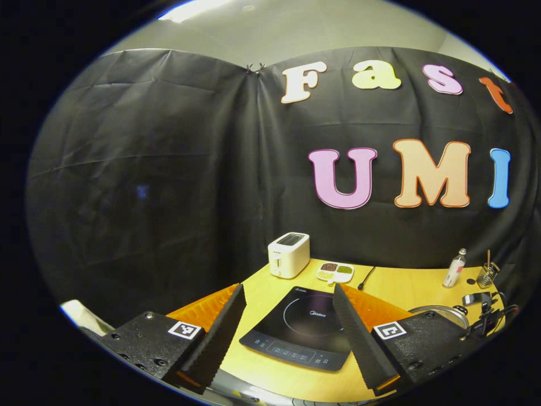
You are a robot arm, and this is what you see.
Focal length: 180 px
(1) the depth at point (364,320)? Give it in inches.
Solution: 2.9 in
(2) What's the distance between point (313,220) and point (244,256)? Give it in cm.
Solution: 44.3 cm
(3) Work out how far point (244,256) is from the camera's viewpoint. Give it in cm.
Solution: 94.6 cm
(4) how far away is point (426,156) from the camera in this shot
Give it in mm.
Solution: 476 mm
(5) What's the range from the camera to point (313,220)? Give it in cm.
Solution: 80.4 cm
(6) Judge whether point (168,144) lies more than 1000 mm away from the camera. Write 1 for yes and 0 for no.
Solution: 0
